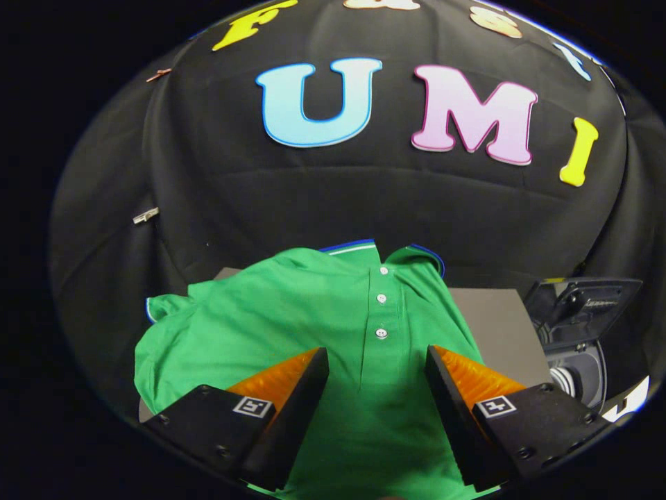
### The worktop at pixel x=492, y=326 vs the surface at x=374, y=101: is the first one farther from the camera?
no

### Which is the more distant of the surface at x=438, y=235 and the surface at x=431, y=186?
the surface at x=438, y=235

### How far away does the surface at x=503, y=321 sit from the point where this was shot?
6.5 inches

